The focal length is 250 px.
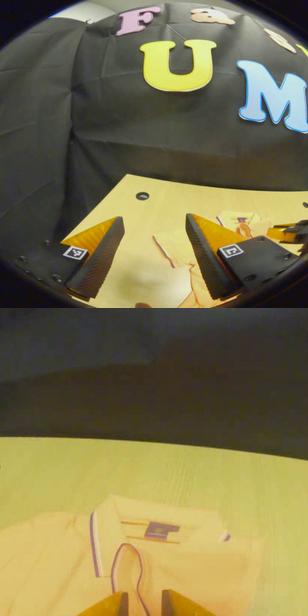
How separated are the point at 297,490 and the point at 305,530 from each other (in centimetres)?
9.6

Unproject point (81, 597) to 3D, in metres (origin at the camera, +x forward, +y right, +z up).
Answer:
(0.207, -0.075, -0.158)

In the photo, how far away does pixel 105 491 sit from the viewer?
0.379 m

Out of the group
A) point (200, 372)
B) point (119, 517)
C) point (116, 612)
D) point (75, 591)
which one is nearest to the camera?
point (116, 612)

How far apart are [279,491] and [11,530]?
428 millimetres

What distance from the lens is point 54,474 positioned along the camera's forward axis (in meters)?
0.427

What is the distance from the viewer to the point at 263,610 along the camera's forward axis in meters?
0.193

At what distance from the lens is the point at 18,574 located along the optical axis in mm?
237

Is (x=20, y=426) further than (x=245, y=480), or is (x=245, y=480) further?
(x=20, y=426)

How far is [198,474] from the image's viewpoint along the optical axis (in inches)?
16.03

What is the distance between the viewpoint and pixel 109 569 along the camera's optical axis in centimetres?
23.3

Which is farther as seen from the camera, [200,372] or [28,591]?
[200,372]

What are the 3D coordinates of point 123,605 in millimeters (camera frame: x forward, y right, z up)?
(117, -17, -94)

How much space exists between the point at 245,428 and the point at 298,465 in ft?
0.445

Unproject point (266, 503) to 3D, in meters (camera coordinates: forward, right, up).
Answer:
(0.336, 0.173, -0.068)

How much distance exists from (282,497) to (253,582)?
7.46 inches

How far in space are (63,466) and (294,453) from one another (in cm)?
45.9

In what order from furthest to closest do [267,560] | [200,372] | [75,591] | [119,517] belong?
[200,372] → [119,517] → [267,560] → [75,591]

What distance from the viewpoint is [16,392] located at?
19.27 inches

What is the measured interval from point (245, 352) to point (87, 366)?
274mm

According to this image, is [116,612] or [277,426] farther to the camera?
[277,426]

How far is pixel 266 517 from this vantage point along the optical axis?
0.314 metres

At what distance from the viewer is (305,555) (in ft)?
0.814
